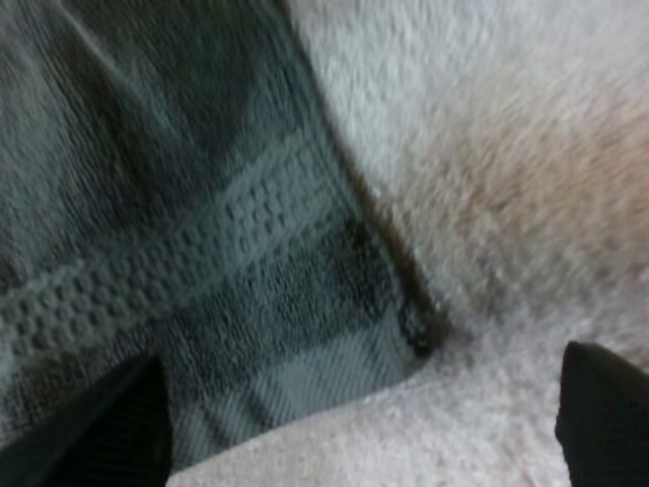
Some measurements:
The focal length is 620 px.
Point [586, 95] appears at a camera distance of 137 mm.
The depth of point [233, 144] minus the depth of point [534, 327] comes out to 47 mm.
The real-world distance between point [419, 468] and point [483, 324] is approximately 52 mm.
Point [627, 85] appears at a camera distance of 132 mm.
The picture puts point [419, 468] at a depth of 184 mm.
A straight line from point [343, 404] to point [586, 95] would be 114 mm long.
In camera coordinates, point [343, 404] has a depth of 195 mm.
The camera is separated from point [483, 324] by 162 mm.
